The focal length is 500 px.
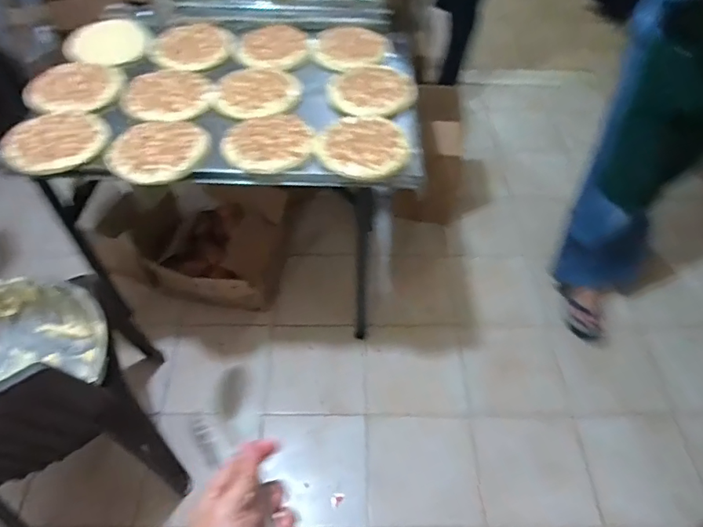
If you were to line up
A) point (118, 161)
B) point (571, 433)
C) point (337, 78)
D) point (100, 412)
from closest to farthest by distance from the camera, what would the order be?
point (100, 412), point (118, 161), point (337, 78), point (571, 433)

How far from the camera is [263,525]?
0.382m

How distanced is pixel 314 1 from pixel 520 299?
3.741ft

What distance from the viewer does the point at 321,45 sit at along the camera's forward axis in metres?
1.386

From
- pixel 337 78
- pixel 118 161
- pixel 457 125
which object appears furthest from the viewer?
pixel 457 125

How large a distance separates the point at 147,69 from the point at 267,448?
1.212m

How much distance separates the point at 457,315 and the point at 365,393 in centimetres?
40.5

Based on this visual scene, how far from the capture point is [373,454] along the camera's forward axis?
1.422 meters

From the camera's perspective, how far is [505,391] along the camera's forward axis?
5.018 feet

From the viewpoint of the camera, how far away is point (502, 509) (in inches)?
50.83

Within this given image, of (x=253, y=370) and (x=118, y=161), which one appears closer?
(x=118, y=161)

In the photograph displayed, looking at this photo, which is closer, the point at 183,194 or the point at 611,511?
the point at 611,511

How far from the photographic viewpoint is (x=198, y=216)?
1.665 m

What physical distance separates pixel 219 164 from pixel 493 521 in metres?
1.124

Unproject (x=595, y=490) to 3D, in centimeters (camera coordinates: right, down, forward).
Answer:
(65.3, 60.7, 133.6)

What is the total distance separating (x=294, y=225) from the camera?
172.1 centimetres

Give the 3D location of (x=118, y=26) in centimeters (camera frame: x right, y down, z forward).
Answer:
(-64.1, -65.2, 137.4)

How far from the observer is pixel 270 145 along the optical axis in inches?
42.92

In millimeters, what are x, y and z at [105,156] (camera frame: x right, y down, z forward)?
(-525, -229, 1068)

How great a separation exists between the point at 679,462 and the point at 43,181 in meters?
1.820

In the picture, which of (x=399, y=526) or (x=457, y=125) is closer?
(x=399, y=526)

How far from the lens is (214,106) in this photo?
120.6 cm

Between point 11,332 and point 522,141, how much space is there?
208.6 cm
